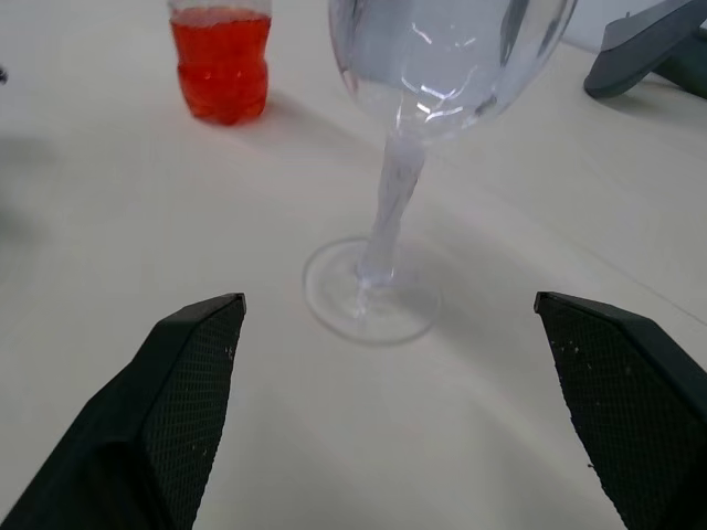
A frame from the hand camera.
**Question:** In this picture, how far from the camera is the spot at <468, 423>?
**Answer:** 154 millimeters

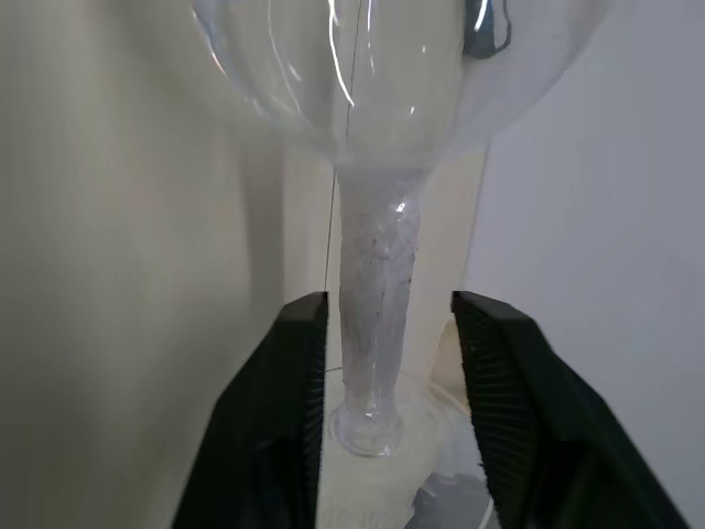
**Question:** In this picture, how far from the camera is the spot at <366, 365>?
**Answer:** 108 millimeters

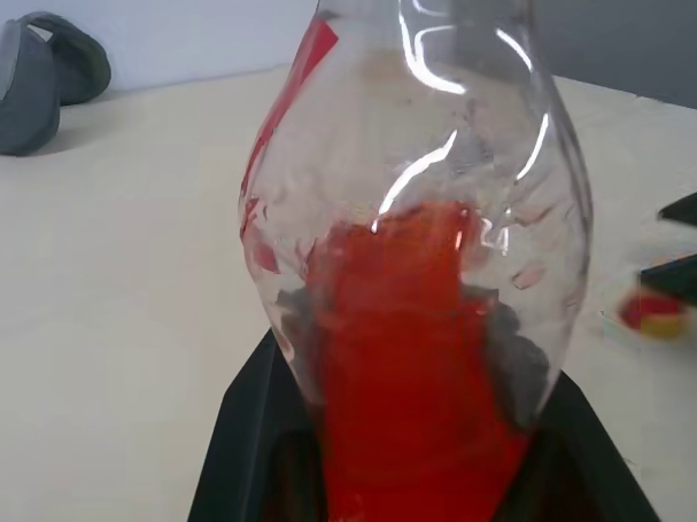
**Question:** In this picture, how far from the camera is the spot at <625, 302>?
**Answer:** 237 millimeters

